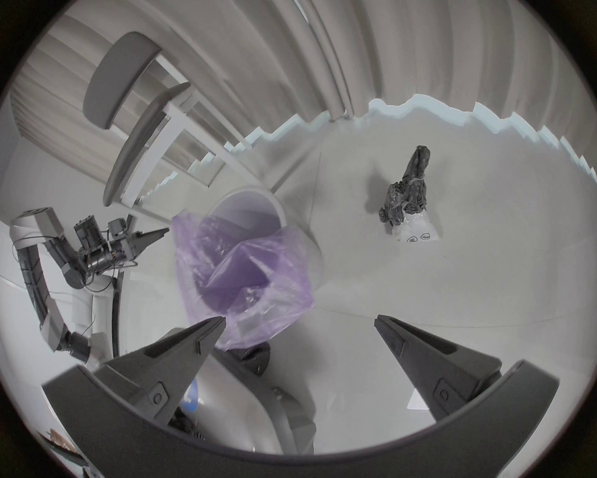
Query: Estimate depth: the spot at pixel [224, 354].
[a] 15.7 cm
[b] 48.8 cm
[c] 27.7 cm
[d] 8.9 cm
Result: [c] 27.7 cm
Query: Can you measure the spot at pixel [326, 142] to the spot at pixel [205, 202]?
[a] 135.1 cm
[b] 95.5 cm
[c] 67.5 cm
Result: [c] 67.5 cm
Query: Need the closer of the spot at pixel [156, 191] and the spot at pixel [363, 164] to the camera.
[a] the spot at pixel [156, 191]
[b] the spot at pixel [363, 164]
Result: [b] the spot at pixel [363, 164]
